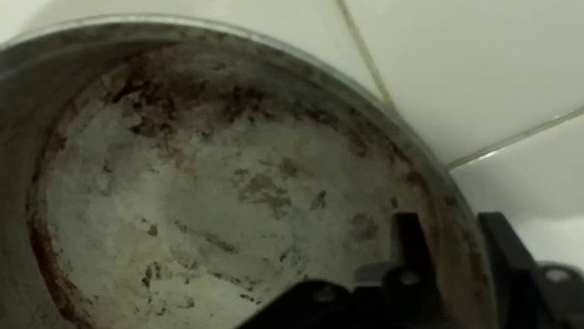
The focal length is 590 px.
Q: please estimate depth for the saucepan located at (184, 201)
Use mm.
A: 196
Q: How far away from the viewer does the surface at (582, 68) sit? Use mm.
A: 169
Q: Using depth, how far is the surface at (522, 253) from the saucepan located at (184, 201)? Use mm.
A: 108
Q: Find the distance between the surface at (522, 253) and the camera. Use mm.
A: 137
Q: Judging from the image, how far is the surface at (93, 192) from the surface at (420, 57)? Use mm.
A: 113
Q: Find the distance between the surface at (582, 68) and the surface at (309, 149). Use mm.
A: 84
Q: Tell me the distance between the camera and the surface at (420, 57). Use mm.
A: 174
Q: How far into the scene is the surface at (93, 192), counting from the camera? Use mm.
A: 199
